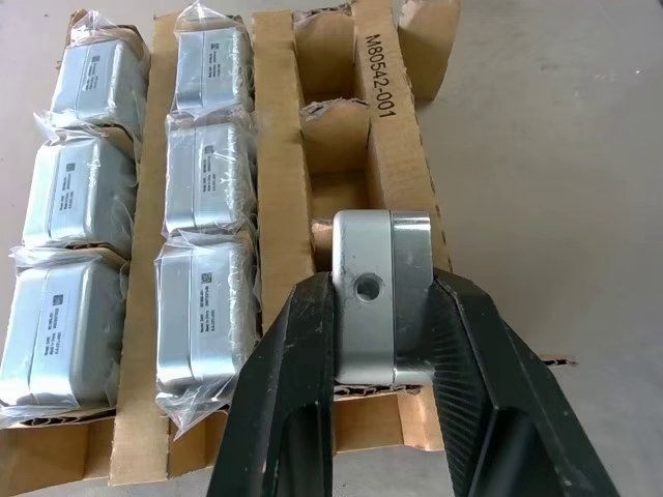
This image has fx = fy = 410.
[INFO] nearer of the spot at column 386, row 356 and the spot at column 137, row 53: the spot at column 386, row 356
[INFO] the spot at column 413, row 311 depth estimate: 0.091 m
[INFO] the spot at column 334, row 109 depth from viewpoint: 0.146 m
